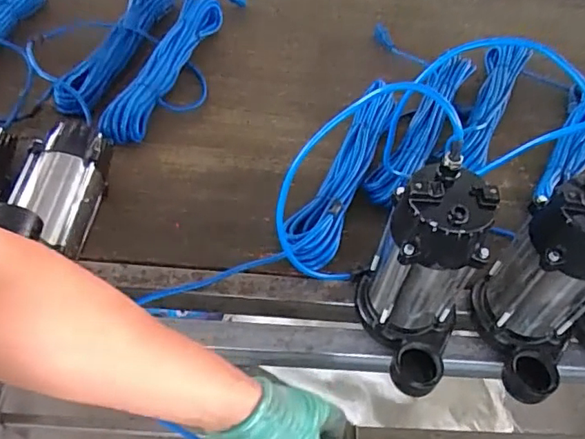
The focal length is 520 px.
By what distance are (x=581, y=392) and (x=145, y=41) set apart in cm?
116.7

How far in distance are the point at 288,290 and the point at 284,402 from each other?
23.4 cm

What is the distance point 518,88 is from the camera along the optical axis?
38.53 inches

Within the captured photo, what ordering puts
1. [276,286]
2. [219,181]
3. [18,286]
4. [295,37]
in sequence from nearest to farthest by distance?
[18,286] < [276,286] < [219,181] < [295,37]

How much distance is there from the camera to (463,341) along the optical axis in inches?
25.88

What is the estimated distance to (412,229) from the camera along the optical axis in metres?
0.512

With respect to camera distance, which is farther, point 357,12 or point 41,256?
point 357,12

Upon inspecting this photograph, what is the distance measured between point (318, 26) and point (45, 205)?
644mm

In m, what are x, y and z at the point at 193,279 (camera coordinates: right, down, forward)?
(-0.129, 0.079, 0.691)

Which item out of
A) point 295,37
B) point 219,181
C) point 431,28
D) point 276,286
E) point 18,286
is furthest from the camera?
point 431,28

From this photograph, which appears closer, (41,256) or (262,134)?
(41,256)

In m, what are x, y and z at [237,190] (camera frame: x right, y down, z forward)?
(-0.083, -0.044, 0.794)

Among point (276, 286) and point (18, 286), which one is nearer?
point (18, 286)

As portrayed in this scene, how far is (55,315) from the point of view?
0.377 m

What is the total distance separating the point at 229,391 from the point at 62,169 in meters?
0.393

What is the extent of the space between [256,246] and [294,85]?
1.131 feet

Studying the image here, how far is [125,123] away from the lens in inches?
31.90

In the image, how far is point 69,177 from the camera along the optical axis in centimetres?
67.4

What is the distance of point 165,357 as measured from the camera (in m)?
0.421

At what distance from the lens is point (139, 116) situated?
84.0 cm

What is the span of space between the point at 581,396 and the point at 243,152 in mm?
923

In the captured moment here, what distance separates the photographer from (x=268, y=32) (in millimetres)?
1039

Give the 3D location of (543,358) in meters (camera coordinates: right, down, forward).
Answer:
(0.292, 0.161, 0.607)
